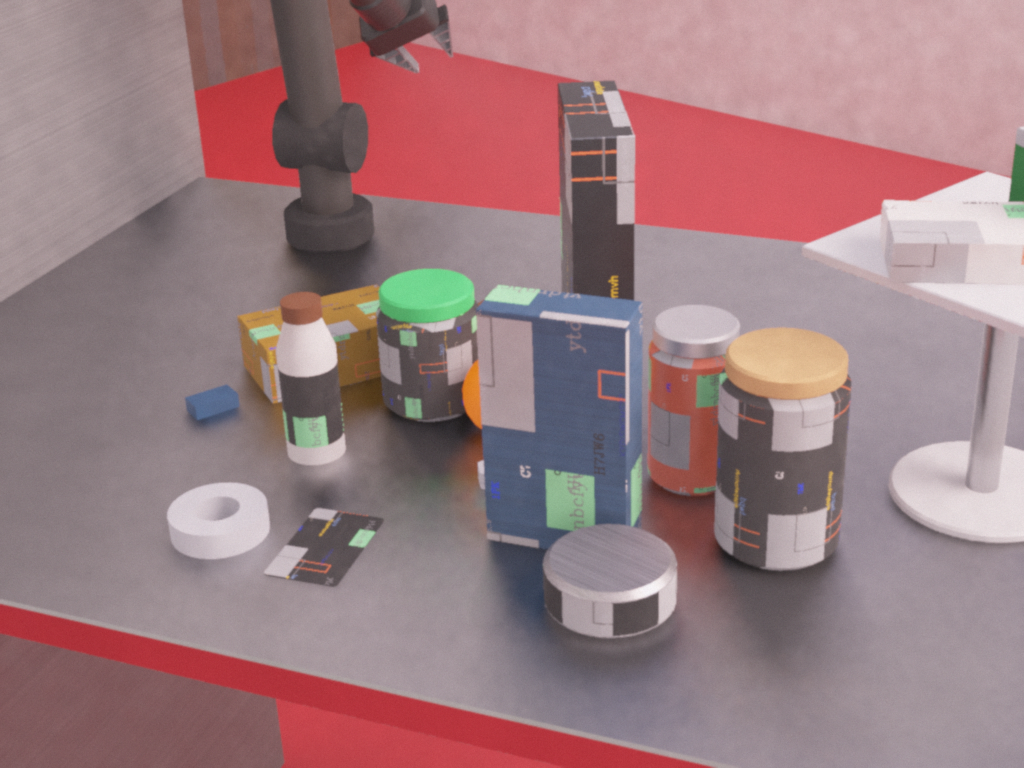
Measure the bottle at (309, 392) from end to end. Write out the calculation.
Real span ≈ 13.3 cm
Edges: (299, 292), (317, 464)
Span in the image = sqrt((317 - 299)^2 + (464 - 292)^2) = 173 px
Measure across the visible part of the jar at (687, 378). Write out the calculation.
Real span ≈ 13.5 cm
Edges: (671, 491), (699, 305)
Span in the image = sqrt((699 - 671)^2 + (491 - 305)^2) = 188 px
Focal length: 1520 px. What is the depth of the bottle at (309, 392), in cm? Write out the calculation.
Distance = focal length * real span / span in the image = 1520 * 13.3 / 173 = 116.9 cm
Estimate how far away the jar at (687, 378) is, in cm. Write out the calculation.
Distance = focal length * real span / span in the image = 1520 * 13.5 / 188 = 109.1 cm
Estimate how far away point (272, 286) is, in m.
1.452
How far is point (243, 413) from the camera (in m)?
1.228
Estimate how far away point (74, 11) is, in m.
1.484
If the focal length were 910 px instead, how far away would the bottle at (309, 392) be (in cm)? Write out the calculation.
Distance = focal length * real span / span in the image = 910 * 13.3 / 173 = 70.0 cm
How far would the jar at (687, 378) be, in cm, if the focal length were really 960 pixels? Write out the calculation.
Distance = focal length * real span / span in the image = 960 * 13.5 / 188 = 68.9 cm
